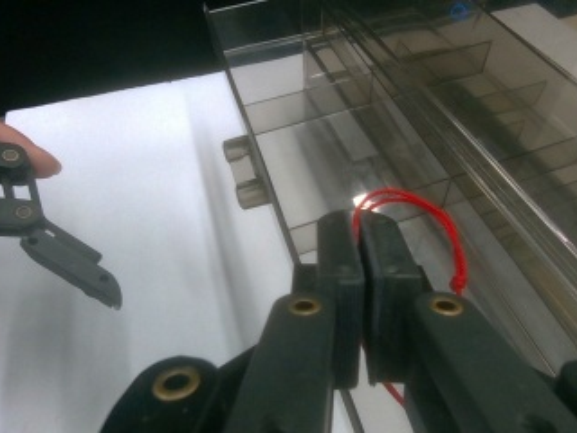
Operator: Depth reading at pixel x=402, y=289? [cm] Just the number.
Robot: 7.3
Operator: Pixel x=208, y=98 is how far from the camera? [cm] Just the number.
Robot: 32.5
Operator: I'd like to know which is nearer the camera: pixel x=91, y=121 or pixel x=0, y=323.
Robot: pixel x=0, y=323
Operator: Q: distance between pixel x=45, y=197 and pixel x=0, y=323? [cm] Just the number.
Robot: 8.8
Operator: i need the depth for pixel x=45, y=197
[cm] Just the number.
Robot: 27.4
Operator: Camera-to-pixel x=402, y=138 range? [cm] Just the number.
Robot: 17.0
